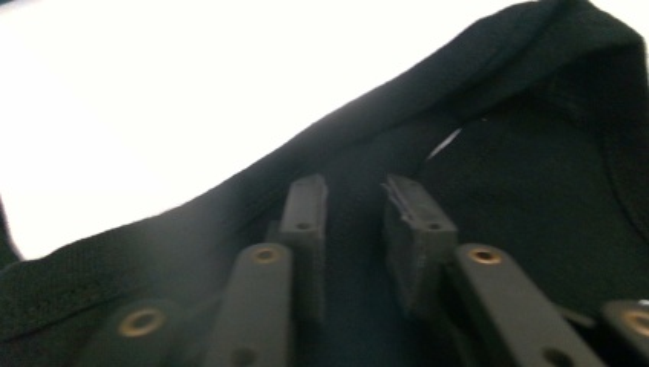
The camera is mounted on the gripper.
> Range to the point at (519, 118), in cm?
The point at (519, 118) sits about 12.0cm away.
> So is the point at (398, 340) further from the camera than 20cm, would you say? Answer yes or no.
no
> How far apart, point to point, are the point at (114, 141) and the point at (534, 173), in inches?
roughly 6.1in
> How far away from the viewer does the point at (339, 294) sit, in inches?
Somewhere near 3.5in.
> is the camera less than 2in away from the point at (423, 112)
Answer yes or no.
no
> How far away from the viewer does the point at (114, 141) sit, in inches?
It's 5.2in away.
